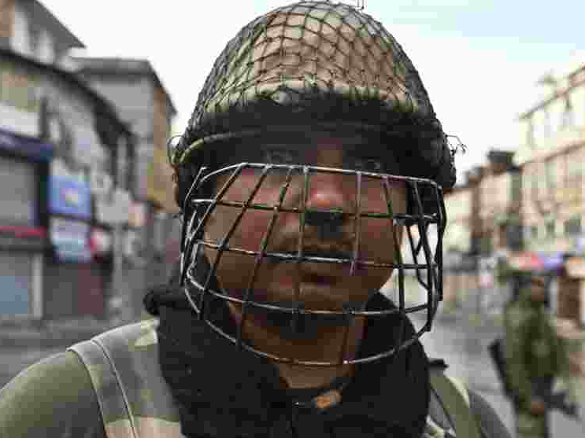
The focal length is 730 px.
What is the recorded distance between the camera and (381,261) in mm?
1276

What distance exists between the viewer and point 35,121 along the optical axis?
89.1ft

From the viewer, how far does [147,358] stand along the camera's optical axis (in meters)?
1.37

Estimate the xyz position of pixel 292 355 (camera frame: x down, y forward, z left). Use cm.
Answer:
(25, 134, 0)

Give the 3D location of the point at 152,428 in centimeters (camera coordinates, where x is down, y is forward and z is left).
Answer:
(36, 127, 24)

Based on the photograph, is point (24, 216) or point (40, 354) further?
point (24, 216)

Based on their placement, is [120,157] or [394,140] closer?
[394,140]

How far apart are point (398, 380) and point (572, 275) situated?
127ft

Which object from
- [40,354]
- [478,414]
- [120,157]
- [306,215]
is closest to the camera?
[306,215]

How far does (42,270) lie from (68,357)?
28.0 meters

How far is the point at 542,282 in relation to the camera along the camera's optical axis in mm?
6406

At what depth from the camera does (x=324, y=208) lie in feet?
3.93

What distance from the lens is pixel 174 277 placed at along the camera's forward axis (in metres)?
1.57

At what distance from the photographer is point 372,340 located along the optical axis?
1513mm

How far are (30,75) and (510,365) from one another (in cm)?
2483

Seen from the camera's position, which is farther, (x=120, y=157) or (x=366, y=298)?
(x=120, y=157)

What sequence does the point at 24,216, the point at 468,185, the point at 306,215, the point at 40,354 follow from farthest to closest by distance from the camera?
the point at 468,185
the point at 24,216
the point at 40,354
the point at 306,215

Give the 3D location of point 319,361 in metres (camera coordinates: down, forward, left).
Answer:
(0.27, 1.36, -0.05)

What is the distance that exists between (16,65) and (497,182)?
123ft

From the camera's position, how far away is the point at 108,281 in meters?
37.1

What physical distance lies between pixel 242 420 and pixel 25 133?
2726 centimetres

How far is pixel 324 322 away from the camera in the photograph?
1292 mm

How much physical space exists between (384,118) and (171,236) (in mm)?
50202
